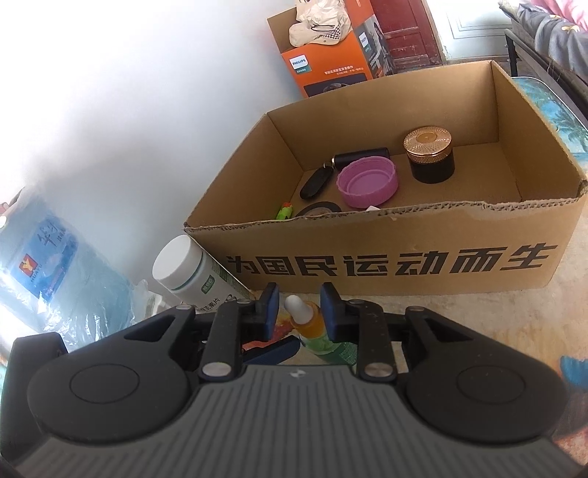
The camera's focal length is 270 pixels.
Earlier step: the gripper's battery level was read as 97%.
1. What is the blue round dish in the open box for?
The round dish in the open box is pink or purple, not blue, and what it's for isn't clear.
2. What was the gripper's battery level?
It was 97%.
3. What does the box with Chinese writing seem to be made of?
Cardboard
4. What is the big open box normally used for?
It is normally used for storing or shipping things.
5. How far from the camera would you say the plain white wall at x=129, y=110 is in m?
About 0.752 metres.
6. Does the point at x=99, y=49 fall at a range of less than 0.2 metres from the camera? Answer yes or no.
No.
